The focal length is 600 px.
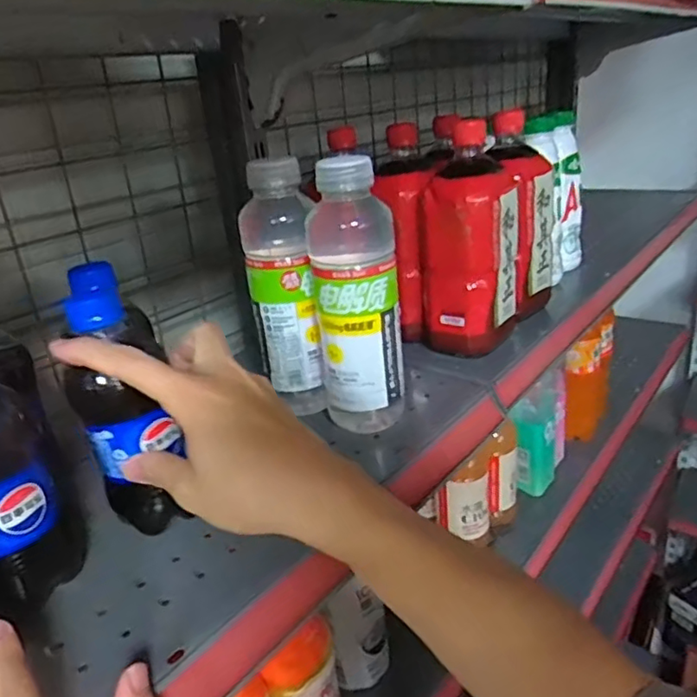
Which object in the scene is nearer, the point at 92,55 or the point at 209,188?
the point at 92,55

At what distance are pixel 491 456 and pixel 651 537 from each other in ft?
4.825

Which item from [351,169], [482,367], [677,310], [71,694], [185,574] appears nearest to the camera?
[71,694]

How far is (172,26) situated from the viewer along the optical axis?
1.676 ft

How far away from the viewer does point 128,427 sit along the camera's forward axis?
14.06 inches

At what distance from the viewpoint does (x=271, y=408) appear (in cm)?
32.0

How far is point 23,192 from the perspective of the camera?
472 millimetres

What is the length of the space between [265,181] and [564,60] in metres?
1.009

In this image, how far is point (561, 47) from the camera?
1183 mm

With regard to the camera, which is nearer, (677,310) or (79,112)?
(79,112)

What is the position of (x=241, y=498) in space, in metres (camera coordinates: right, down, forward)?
(-0.055, 0.077, 0.304)

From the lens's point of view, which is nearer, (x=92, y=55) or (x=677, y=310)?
(x=92, y=55)

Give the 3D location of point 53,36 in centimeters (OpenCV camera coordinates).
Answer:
(-22.8, -24.0, 45.9)

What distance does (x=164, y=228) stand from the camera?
0.581 m

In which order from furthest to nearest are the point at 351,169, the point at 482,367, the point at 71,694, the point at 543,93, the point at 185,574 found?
the point at 543,93
the point at 482,367
the point at 351,169
the point at 185,574
the point at 71,694

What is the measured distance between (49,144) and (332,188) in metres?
0.244

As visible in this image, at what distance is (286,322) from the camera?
0.473 meters

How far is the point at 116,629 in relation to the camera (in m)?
0.323

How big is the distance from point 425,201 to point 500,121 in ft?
0.475

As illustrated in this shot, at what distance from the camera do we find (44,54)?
45.9 cm

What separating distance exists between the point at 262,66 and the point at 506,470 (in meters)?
0.534

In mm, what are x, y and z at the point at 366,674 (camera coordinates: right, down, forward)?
(17, 308, 563)

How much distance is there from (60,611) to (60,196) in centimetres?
32.7
